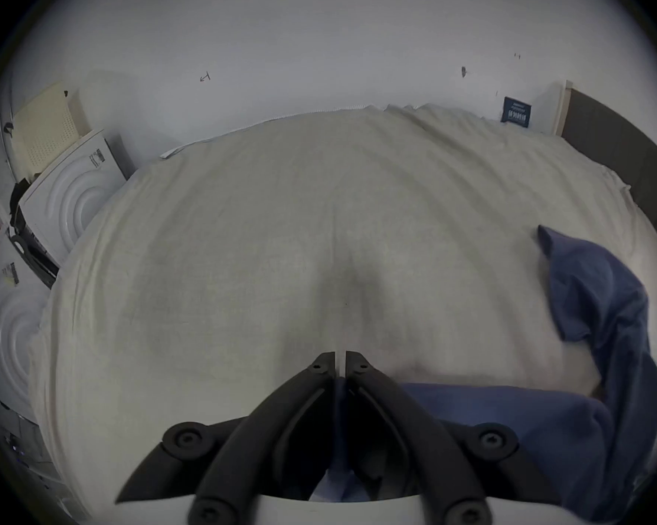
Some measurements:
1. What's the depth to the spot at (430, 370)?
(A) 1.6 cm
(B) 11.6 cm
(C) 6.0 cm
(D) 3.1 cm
B
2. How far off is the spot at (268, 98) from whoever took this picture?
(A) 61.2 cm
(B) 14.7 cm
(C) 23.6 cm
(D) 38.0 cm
A
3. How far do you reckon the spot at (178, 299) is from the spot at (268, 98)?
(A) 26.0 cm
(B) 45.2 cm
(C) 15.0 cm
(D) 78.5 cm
D
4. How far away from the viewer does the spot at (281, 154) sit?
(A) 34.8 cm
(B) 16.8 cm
A
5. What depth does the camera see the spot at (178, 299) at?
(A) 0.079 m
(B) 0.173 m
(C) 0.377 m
B
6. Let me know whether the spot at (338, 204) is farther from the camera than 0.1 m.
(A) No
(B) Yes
B
